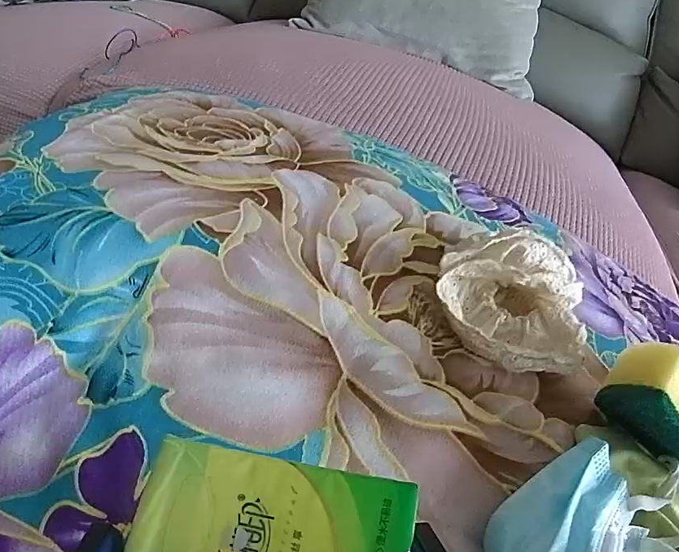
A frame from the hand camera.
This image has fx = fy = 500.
[INFO] camera depth of the spot at (588, 373) (inches): 11
[INFO] the spot at (195, 370) depth (inches): 8
[INFO] the spot at (205, 537) camera distance (inches): 4
[INFO] the spot at (393, 300) or the spot at (597, 534) farther away: spot at (393, 300)
[INFO] the spot at (395, 355) camera range (inches): 9
[INFO] range to the spot at (524, 318) (inches): 10
